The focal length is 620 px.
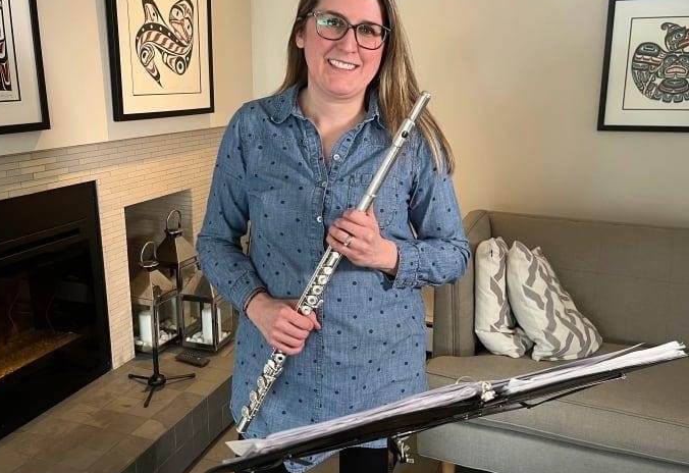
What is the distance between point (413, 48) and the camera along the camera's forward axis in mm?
2885

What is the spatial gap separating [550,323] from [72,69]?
1.83 m

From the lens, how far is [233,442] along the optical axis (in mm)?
898

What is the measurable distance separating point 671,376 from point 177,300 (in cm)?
191

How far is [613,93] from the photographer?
259 cm

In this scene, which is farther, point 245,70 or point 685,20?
point 245,70

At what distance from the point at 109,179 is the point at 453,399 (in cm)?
181

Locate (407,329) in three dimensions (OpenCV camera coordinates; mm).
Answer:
(118, 175, 1156)

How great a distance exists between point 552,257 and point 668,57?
942 mm

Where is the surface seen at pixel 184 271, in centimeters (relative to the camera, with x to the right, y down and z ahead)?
(-69, 15, 268)

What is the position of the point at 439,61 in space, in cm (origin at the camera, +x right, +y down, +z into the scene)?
(44, -81, 286)

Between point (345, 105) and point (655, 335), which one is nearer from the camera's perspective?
point (345, 105)

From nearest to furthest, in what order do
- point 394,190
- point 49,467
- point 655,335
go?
1. point 394,190
2. point 49,467
3. point 655,335

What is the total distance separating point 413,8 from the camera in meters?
2.85

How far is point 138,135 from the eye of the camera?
7.86ft

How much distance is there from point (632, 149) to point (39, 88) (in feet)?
7.52

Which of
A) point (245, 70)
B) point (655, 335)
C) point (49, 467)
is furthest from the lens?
point (245, 70)

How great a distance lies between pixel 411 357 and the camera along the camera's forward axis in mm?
1171

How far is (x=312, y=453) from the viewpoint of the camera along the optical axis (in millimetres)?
917

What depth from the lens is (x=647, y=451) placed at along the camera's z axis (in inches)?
70.8

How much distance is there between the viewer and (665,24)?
2457mm

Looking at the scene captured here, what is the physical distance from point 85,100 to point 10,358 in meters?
0.94

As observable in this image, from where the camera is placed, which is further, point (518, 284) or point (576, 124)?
point (576, 124)
